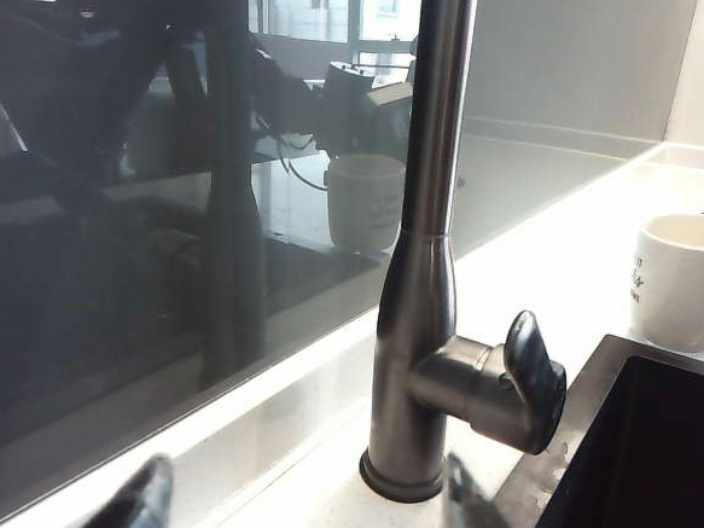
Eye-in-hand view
Checking: how far is the point at 191,99 from my camera right now? Round it. -> 9 inches
How far does the point at 141,458 sit from the point at 262,184? Round it. -> 5 inches
hey which is further back, the point at 141,458 or the point at 535,230 -> the point at 535,230
Work out how far the point at 191,99 is from the point at 616,500. Round it. -> 18 inches
